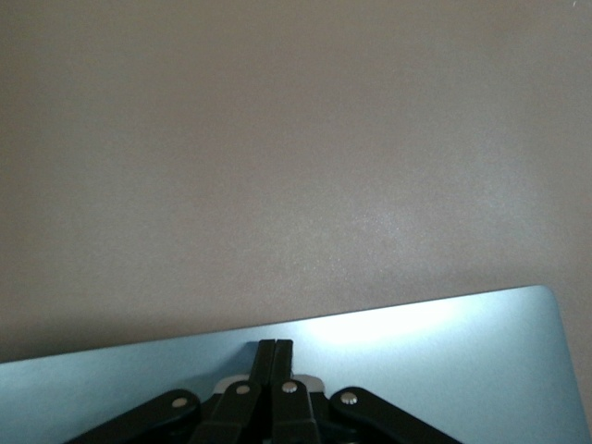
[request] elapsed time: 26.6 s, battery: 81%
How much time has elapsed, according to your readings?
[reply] The elapsed time is 26.6 s.
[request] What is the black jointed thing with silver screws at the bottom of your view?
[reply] My gripper
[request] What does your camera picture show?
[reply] It shows my black gripper over a smooth, silvery-blue flat panel with a rounded corner, against a plain brownish surface.
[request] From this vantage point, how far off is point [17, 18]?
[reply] Its depth is about 7.6 in.
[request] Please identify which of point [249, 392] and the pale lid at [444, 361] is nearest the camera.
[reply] Point [249, 392] is closer to the camera.
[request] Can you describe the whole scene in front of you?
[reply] I see a plain brownish-grey surface filling most of the view. Along the bottom lies a flat, shiny, blue-grey panel with a rounded corner, reflecting a bright patch of light. My black gripper fingers, with silver screws, reach in over it from the bottom edge.
